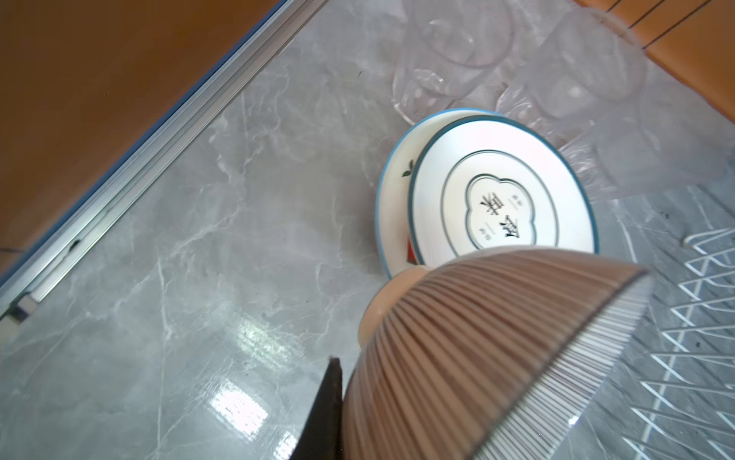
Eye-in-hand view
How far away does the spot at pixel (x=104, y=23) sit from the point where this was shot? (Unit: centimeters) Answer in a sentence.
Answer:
Looking through the camera, the spot at pixel (x=104, y=23) is about 18.8 cm away.
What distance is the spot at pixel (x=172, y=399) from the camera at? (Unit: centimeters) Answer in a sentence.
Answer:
The spot at pixel (x=172, y=399) has a depth from the camera of 19.9 cm.
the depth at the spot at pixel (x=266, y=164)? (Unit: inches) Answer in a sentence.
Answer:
From the lens, the spot at pixel (x=266, y=164) is about 9.6 in away.
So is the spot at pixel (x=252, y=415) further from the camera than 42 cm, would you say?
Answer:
Nope.
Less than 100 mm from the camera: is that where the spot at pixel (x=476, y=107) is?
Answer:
Nope.
